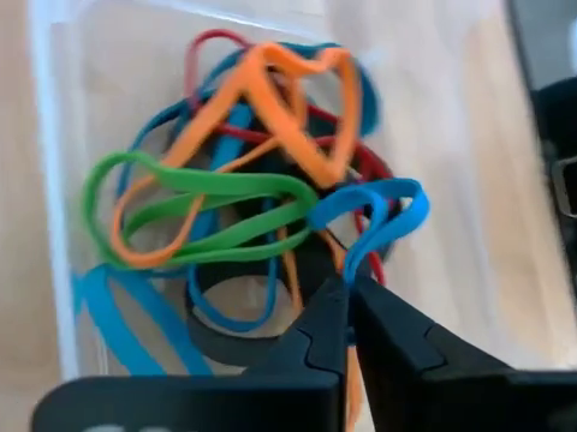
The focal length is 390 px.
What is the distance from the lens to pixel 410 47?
0.747 ft

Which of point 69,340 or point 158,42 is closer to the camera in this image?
point 69,340

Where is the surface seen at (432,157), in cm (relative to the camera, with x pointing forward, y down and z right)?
(22.3, -3.4, 8.4)

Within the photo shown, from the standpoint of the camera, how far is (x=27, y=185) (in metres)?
0.124

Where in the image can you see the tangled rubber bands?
(237,191)

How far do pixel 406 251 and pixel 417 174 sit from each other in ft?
0.148

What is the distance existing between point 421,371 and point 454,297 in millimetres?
179

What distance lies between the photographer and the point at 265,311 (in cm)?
15.4

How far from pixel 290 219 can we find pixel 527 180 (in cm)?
22.6

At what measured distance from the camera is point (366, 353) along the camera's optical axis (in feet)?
0.282

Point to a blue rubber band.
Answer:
(369, 215)

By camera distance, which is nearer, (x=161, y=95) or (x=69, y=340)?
(x=69, y=340)

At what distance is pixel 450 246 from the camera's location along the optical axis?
0.220m

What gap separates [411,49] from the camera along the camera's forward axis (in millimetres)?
228

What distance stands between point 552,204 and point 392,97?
0.569 feet

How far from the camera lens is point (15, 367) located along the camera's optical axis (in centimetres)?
11.6

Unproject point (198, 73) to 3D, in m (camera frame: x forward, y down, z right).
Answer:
(0.157, -0.057, -0.035)

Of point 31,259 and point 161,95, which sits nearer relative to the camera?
point 31,259

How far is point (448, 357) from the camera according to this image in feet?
0.197
